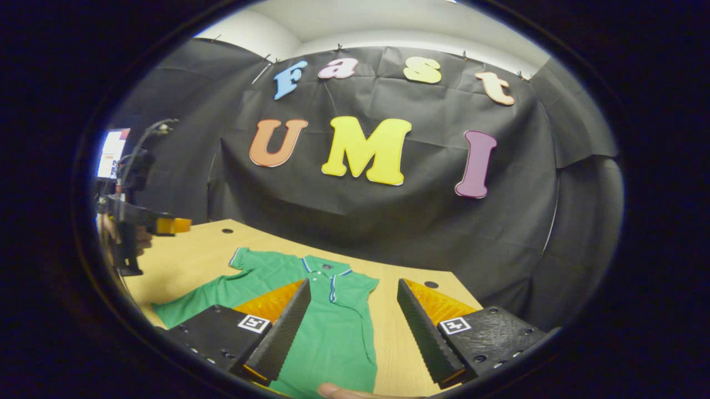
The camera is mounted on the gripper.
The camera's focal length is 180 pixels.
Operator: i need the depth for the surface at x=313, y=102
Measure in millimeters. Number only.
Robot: 747
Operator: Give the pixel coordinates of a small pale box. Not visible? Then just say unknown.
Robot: unknown
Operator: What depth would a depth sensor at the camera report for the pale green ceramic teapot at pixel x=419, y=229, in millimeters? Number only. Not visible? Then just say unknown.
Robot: unknown
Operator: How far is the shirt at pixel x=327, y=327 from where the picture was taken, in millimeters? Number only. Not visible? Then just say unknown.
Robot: 272
